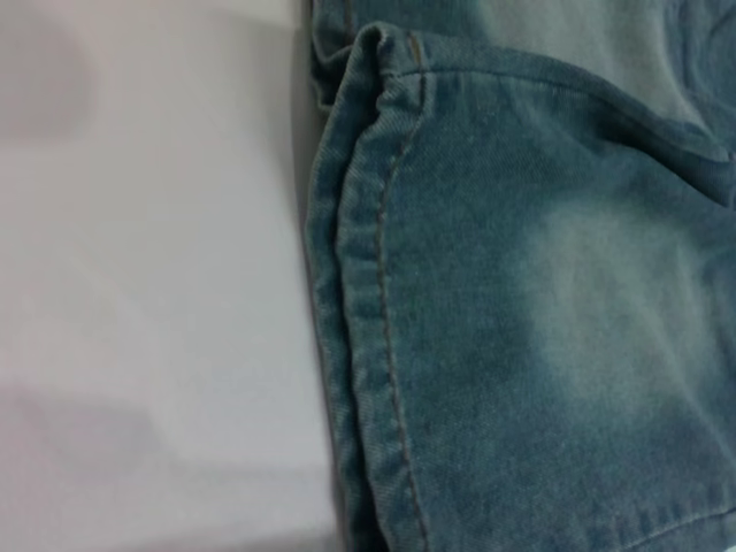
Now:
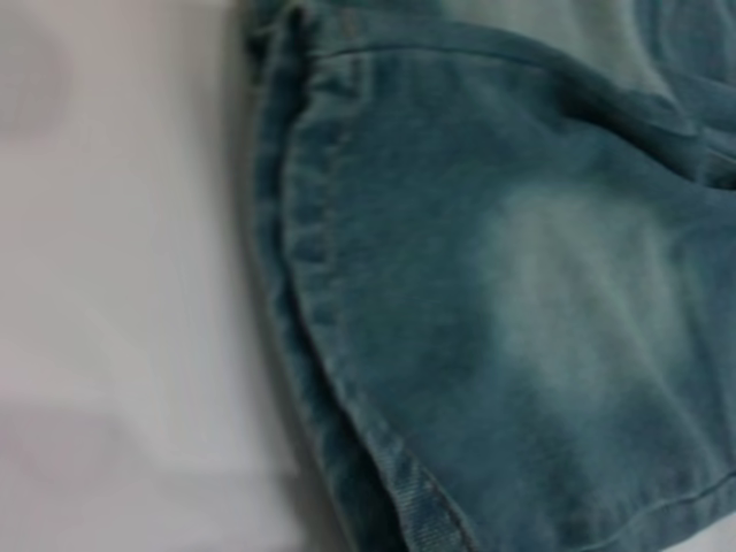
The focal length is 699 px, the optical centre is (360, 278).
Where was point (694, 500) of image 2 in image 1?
[723, 515]
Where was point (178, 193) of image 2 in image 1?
[256, 195]
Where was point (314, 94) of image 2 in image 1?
[383, 109]
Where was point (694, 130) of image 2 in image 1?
[724, 157]
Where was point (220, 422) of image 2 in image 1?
[286, 403]
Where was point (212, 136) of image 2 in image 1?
[285, 145]
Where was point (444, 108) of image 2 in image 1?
[495, 126]
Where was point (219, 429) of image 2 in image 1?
[285, 409]
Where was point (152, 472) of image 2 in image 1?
[227, 442]
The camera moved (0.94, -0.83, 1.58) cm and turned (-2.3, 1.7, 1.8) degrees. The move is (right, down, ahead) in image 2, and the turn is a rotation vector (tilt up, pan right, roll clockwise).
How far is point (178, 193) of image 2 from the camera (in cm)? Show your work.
Same point in image 1: (256, 195)
Lens distortion: small
Without the rotation = (256, 195) rotated by (2.3, -1.7, -1.8) degrees = (231, 170)
Shift in x = 231 - 178 = 53 px
Pixels from centre = 231 - 360 = -129 px
Depth = (focal length * move right - pixels from centre * move ahead) / shift = (699 * 0.94 - (-129) * 1.58) / 53 = (657.06 - (-203.82)) / 53 = 860.88 / 53 = 16.2 cm
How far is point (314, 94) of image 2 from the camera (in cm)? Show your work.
Same point in image 1: (383, 109)
Lens distortion: small
Without the rotation = (383, 109) rotated by (2.3, -1.7, -1.8) degrees = (357, 79)
Shift in x = 357 - 314 = 43 px
Pixels from centre = 357 - 360 = -3 px
Depth = (focal length * move right - pixels from centre * move ahead) / shift = (699 * 0.94 - (-3) * 1.58) / 43 = (657.06 - (-4.74)) / 43 = 661.8 / 43 = 15.4 cm
